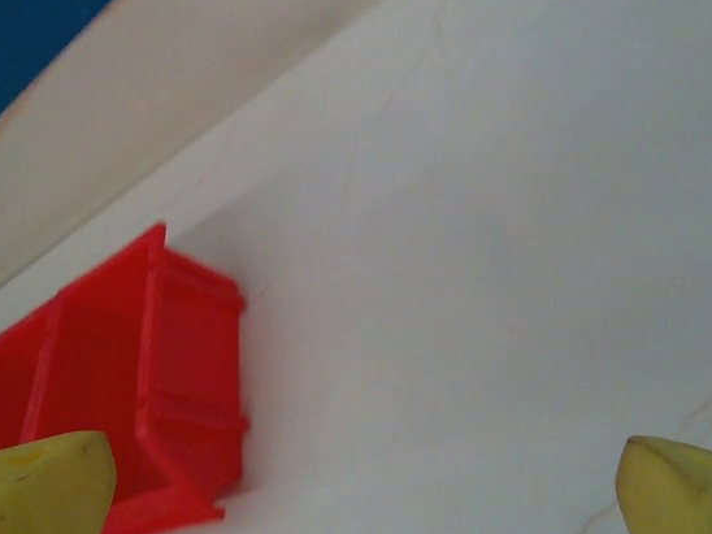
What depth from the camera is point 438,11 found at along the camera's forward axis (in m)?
0.384

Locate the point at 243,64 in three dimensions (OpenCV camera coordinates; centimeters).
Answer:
(-10.9, -19.6, 49.6)

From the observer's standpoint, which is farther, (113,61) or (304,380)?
(113,61)

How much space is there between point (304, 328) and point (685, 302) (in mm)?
210

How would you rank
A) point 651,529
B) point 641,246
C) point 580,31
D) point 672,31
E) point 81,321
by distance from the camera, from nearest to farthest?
point 651,529
point 641,246
point 672,31
point 580,31
point 81,321

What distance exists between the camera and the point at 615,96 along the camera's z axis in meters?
0.268

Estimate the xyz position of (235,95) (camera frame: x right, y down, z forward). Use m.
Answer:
(-0.122, -0.173, 0.520)

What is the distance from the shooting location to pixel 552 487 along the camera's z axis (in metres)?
0.210

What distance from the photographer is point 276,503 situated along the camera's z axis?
287 mm

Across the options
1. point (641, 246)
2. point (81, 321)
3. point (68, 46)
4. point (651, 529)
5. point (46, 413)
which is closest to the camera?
point (651, 529)

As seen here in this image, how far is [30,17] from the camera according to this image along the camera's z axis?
1.445ft

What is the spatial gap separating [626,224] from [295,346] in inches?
7.93

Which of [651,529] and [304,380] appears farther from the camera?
[304,380]

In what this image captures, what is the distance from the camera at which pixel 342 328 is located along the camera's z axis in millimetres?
312

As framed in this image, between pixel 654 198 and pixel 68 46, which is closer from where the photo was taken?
pixel 654 198

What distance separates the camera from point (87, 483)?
8.7 cm

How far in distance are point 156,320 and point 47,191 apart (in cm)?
41.7

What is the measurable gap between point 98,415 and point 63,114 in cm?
33.0

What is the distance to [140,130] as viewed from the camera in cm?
54.7

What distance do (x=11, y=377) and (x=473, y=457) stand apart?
1.328ft

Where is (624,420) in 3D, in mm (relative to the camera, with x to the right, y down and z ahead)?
(109, 62, 205)

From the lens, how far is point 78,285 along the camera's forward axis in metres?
0.369

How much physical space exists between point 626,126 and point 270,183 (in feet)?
0.860
